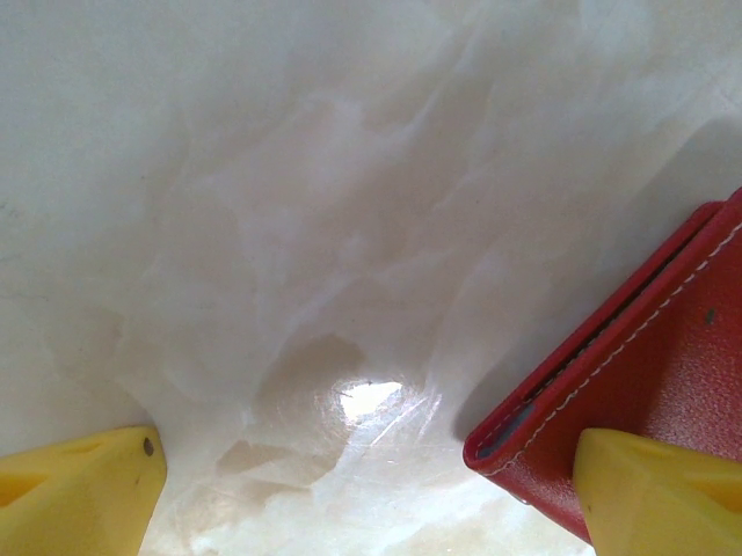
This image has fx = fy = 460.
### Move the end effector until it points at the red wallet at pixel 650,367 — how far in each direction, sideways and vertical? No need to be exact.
0.05 metres to the right, 0.02 metres up

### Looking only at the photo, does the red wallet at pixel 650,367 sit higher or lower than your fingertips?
higher

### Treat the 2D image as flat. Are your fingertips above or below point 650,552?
above

